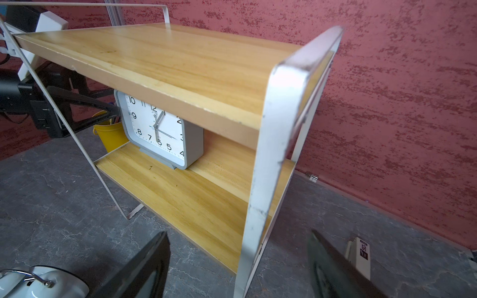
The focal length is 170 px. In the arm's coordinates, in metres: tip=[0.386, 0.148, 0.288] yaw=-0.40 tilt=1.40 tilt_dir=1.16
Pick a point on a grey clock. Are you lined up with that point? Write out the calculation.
Grey clock: at (166, 137)
Spot straight below the gripper: below the image
Gap right in the image ≈ -0.112 m
Gap up in the image ≈ 0.182 m
Image right, in the arm's axes = (cos(yaw), sin(yaw)) = (cos(-0.40), sin(-0.40)) = (0.921, -0.389)
Image up, in the arm's axes = (-sin(yaw), cos(yaw)) = (0.389, 0.921)
Move = gap right · image right + gap up · image up = -0.112 · (0.921, -0.389) + 0.182 · (0.389, 0.921) = (-0.032, 0.211) m
Goal = tip + move = (0.386, 0.148) + (-0.032, 0.211) = (0.354, 0.359) m
Length of the move = √((-0.032)² + 0.211²) = 0.213 m
Lined up (within 0.02 m)? 0.213 ≥ 0.02, so no
